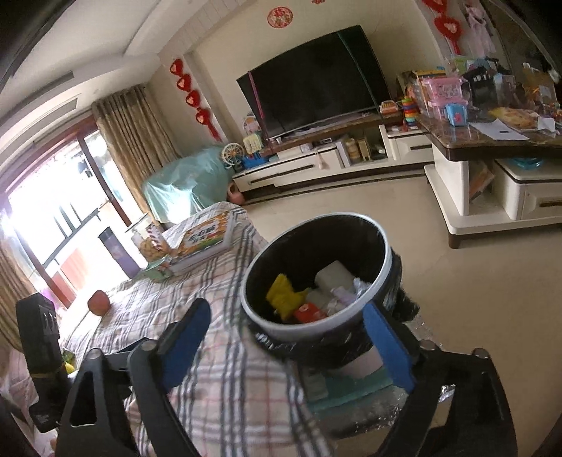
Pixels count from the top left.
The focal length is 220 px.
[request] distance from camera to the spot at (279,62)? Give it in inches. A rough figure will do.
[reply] That's 52 in.
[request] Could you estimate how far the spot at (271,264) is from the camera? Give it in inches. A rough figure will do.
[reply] Roughly 13 in from the viewpoint.
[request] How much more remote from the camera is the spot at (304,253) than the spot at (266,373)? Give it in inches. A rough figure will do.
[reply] 6 in more distance.
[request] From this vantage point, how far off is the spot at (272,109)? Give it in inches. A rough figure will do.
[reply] Looks like 64 in.
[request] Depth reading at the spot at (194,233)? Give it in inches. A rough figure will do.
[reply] Roughly 22 in from the viewpoint.
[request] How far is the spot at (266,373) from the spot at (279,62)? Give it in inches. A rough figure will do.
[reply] I'd say 77 in.
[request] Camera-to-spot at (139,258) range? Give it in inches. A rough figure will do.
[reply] 28 in or so.
